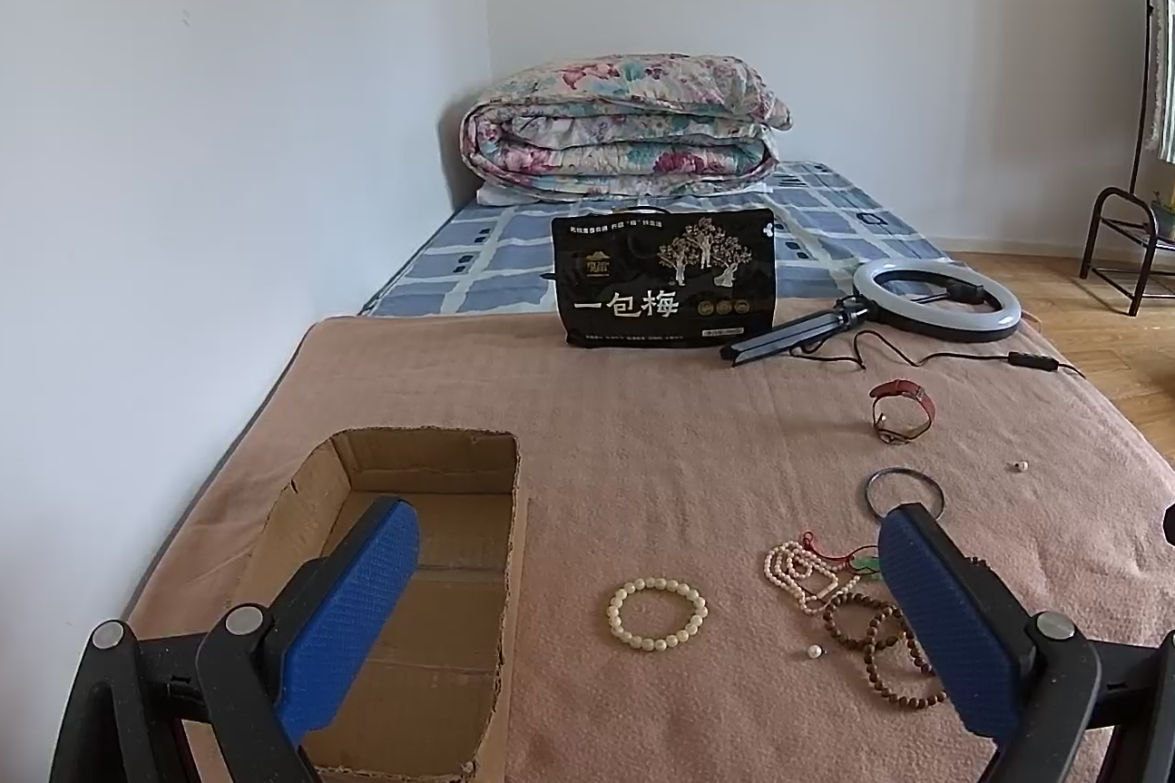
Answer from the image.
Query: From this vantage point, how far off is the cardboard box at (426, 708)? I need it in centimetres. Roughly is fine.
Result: 26 cm
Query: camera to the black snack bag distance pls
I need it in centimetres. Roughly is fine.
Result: 60 cm
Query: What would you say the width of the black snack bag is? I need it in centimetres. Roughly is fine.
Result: 15 cm
